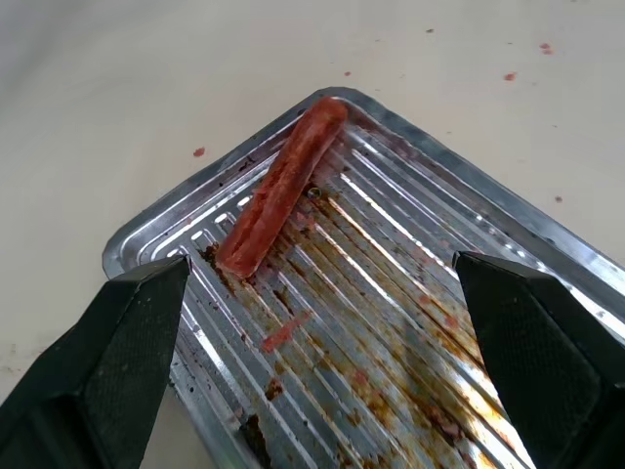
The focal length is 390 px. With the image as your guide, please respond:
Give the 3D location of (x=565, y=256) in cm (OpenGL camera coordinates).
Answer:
(8.4, -0.8, -12.4)

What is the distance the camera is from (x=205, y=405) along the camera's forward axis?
4.84 inches

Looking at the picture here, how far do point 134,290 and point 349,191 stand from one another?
0.342 feet

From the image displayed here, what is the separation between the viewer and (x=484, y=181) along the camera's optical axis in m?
0.141

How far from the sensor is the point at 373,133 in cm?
16.7

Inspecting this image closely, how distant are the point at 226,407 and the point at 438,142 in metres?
0.124

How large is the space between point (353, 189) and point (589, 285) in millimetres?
87

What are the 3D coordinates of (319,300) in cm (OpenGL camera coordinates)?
(0.5, -2.4, -13.8)

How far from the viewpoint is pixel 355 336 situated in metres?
0.130

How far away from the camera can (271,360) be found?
0.129 metres

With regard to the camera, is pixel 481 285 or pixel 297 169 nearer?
pixel 481 285

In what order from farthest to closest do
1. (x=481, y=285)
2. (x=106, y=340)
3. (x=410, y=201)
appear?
(x=410, y=201) > (x=481, y=285) > (x=106, y=340)

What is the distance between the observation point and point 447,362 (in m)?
0.121

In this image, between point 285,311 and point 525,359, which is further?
point 285,311

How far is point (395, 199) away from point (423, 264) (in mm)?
29

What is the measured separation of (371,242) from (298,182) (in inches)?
1.45

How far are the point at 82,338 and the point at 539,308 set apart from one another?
0.076 metres

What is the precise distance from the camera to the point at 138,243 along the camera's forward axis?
0.153m

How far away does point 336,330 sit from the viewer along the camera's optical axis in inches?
5.19

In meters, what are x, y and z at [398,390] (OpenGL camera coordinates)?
(0.029, -0.049, -0.119)

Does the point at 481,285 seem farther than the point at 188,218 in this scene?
No

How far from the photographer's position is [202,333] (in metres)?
0.137

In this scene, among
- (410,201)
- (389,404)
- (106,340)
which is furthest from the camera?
(410,201)
